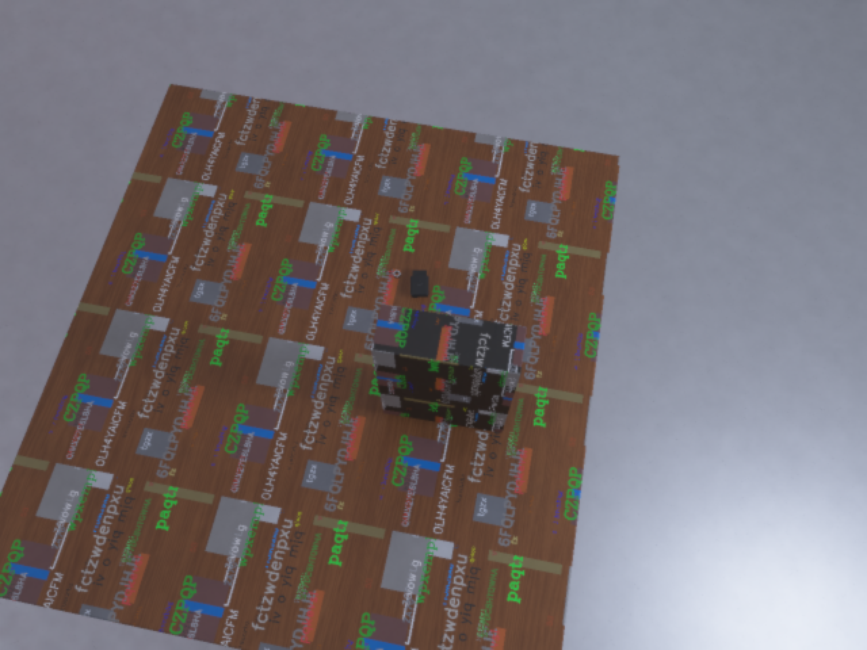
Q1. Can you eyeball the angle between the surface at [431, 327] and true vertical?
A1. 90 degrees

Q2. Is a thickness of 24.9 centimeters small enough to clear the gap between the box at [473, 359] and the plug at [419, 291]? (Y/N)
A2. N

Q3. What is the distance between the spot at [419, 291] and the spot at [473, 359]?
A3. 28.5 centimeters

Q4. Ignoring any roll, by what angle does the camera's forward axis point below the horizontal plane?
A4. 67 degrees

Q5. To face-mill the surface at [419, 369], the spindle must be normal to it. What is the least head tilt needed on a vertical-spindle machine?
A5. 90 degrees

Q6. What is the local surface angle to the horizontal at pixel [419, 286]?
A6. 1 degree

